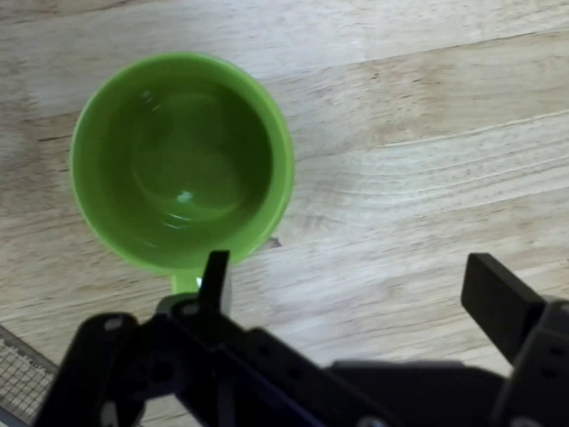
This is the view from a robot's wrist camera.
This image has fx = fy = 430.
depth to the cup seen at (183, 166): 25 cm
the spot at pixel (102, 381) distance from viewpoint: 9 cm
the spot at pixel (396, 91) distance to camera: 27 cm
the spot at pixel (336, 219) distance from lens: 28 cm
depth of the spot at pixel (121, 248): 17 cm
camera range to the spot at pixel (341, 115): 27 cm
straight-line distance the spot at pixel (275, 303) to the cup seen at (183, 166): 11 cm
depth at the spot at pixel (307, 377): 8 cm
